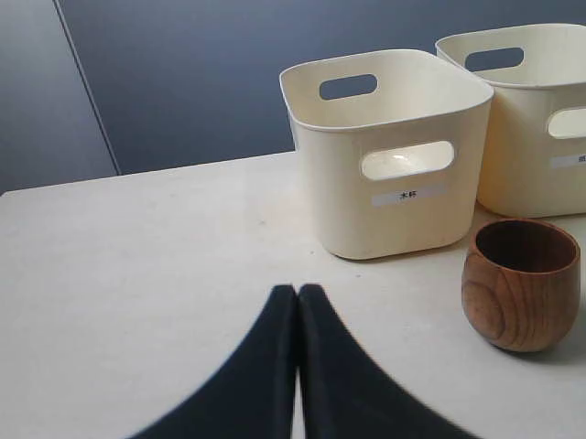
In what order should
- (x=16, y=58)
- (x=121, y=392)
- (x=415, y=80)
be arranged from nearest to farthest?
(x=121, y=392) < (x=415, y=80) < (x=16, y=58)

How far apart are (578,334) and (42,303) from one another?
1.617 ft

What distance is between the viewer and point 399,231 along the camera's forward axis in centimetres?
44.6

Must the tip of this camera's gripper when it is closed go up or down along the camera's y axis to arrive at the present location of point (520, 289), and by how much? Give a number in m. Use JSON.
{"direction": "down", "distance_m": 0.029}

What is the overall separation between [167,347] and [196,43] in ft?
2.527

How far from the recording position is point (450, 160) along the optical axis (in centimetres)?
42.1

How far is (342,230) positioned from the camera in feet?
1.470

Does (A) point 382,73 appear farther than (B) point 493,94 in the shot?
Yes

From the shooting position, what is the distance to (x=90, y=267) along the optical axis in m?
0.517

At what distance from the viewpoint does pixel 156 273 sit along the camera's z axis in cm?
49.1

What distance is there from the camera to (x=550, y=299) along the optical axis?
0.994 ft

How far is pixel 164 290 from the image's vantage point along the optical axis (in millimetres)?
464

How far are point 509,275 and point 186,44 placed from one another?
87.6 cm

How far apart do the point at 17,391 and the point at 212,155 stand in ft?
2.593

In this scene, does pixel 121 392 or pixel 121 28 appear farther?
pixel 121 28

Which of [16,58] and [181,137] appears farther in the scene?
[181,137]

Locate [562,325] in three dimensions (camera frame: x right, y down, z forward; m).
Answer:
(0.187, 0.087, 0.314)

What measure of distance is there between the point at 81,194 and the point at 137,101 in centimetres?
42.6

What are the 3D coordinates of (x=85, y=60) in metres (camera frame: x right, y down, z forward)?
(-0.454, -0.306, 1.005)

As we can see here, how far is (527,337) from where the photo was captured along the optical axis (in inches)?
12.57

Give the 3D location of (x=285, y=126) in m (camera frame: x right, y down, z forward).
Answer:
(-0.015, -0.177, 1.097)

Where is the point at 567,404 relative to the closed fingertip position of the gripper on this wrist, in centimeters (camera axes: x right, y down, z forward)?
(18.2, 10.5, 18.3)

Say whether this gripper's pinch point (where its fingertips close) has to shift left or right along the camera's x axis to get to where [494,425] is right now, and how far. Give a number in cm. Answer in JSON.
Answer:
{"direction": "right", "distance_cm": 13.0}

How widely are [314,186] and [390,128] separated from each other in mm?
97

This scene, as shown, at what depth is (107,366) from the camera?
1.257 feet

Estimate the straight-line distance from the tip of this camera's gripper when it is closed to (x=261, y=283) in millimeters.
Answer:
340

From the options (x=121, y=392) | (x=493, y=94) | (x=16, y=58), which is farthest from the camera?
(x=16, y=58)
